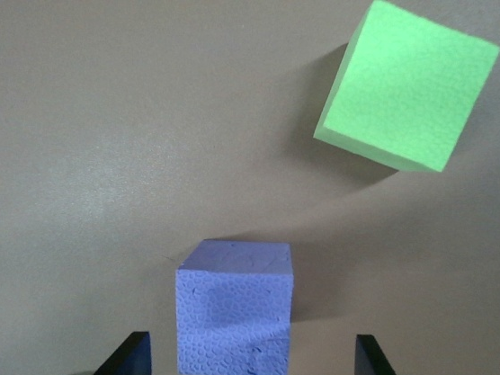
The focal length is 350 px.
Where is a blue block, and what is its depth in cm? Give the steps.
Pixel: (233, 283)
Endpoints: (177, 307), (290, 312)
Span in the image = sqrt((290 - 177)^2 + (312 - 307)^2) = 113 px
Actual span: about 5.8 cm
Distance from the camera = focal length * actual span / span in the image = 350 * 5.8 / 113 = 18.0 cm
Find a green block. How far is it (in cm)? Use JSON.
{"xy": [413, 74], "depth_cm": 15.4}
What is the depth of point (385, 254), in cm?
23.2
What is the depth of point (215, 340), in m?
0.181
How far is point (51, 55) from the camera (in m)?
0.213
